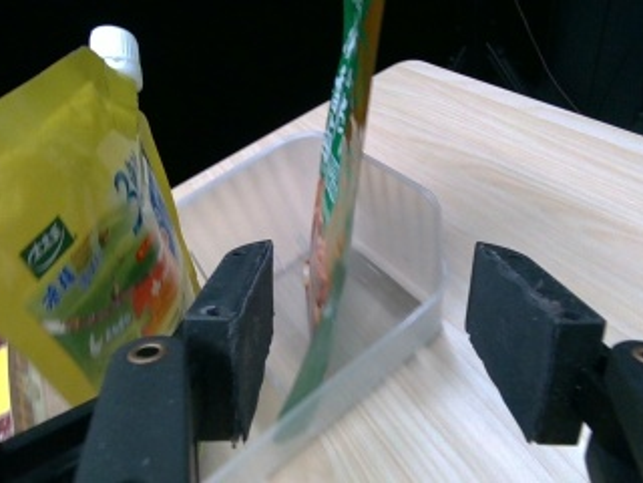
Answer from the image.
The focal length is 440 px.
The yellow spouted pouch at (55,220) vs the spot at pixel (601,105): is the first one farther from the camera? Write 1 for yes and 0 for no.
0

